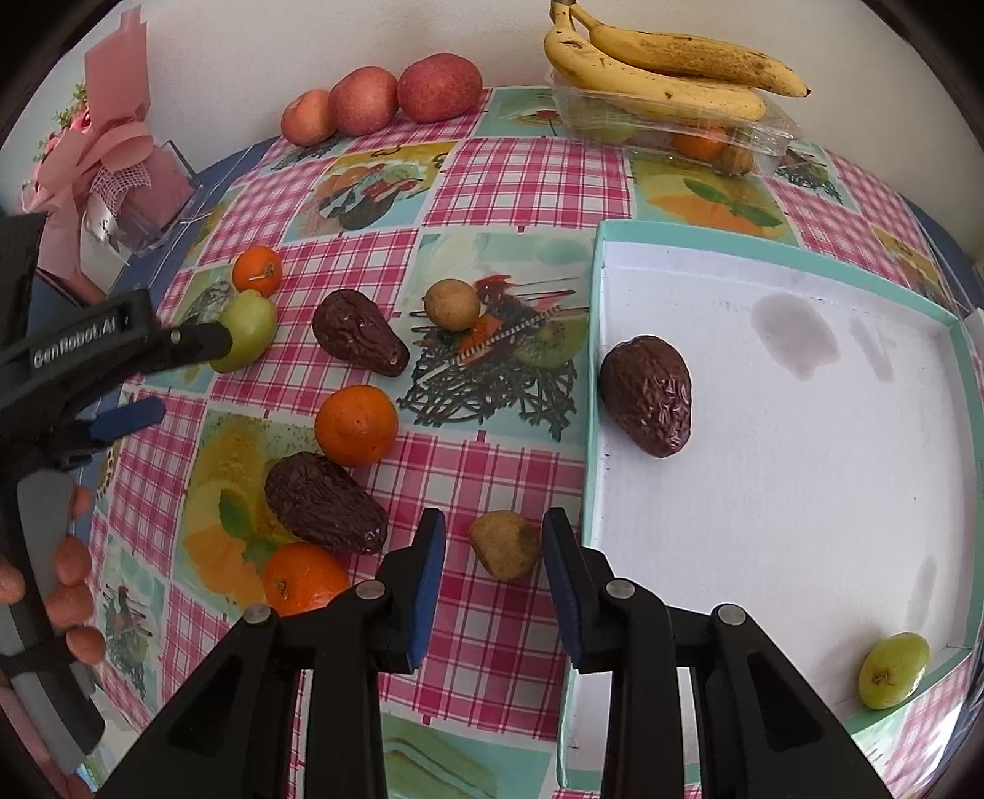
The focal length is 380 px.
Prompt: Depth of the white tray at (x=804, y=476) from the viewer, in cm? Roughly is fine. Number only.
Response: 12

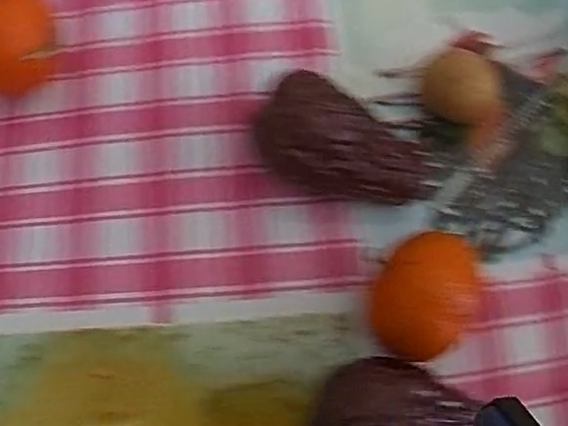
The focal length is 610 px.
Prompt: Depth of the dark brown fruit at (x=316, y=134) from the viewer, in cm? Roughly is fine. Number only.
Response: 16

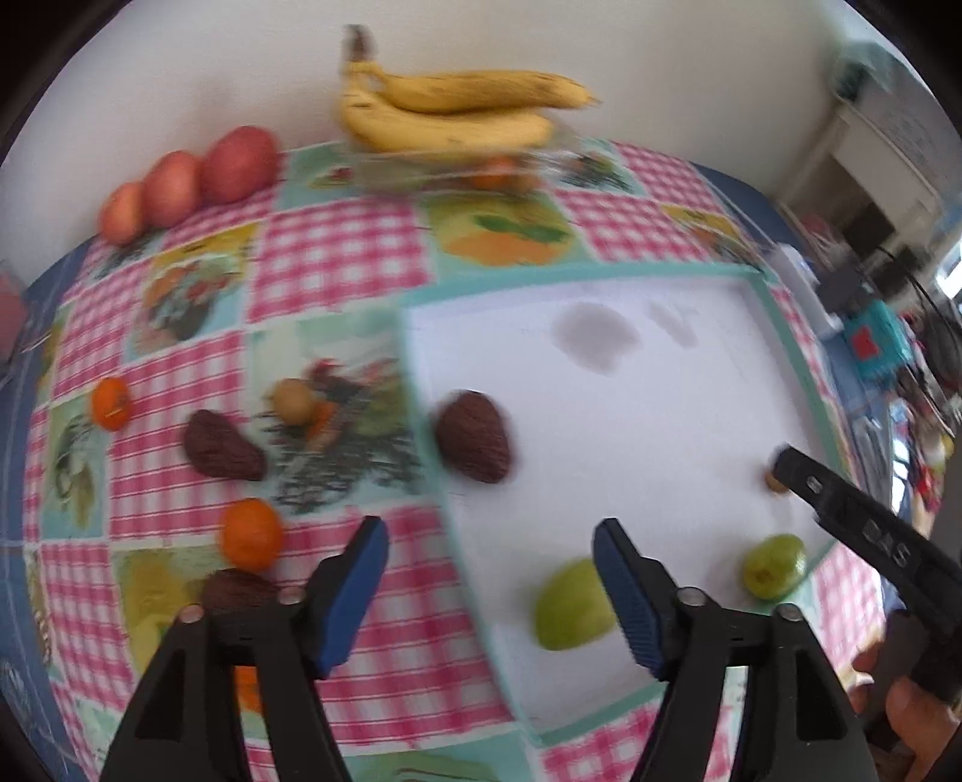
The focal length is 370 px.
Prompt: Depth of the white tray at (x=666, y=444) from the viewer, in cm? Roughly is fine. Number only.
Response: 20

